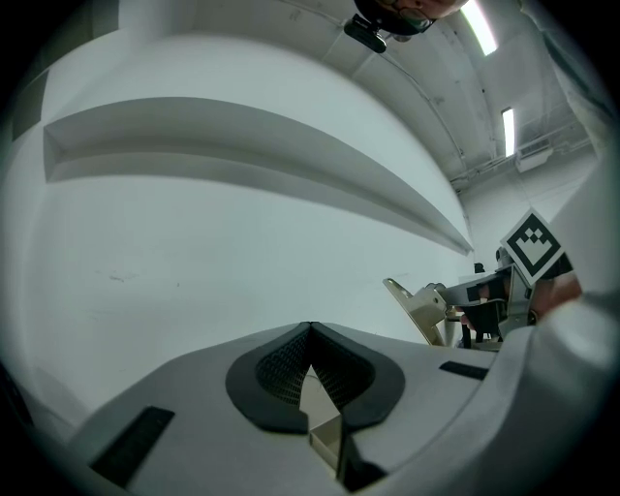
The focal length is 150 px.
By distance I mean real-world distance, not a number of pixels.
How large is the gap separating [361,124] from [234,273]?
0.812 metres

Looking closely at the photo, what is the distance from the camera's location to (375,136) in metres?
0.579

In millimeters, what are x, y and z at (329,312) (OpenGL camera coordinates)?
(66, -202, -440)

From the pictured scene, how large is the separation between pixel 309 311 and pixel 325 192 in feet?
1.447

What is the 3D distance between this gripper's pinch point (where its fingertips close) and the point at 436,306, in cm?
19.7

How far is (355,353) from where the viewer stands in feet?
0.211

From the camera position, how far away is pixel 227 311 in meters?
0.312

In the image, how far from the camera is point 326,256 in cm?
48.6

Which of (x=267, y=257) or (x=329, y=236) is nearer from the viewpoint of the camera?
(x=267, y=257)

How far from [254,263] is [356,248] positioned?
38.3 centimetres

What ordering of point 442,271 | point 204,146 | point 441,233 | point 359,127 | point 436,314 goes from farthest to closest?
1. point 441,233
2. point 442,271
3. point 359,127
4. point 204,146
5. point 436,314

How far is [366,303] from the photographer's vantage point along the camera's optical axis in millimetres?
524

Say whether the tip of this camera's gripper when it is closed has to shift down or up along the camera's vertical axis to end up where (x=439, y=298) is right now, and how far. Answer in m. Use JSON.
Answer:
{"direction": "down", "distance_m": 0.020}

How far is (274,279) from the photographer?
1.268 ft

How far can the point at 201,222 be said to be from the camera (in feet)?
1.073

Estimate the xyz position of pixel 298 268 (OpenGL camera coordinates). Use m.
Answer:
(-0.031, -0.059, -0.428)

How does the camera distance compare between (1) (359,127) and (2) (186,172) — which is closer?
(2) (186,172)

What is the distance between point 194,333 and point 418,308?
0.460m

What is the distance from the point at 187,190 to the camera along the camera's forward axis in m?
0.322

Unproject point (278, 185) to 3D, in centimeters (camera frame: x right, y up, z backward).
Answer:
(-10.3, 21.3, -46.2)

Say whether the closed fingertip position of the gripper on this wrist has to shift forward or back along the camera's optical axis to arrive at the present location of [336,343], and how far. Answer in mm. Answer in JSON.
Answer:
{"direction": "back", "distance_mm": 33}

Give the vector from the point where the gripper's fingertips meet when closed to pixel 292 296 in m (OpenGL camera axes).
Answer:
(-0.056, -0.082, -0.288)

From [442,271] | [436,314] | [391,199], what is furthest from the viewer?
[442,271]

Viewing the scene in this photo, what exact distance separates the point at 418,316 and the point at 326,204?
462 millimetres

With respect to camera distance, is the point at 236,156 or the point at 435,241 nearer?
the point at 236,156

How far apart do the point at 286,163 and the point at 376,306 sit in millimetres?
667

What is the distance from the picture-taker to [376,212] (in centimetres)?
69.4
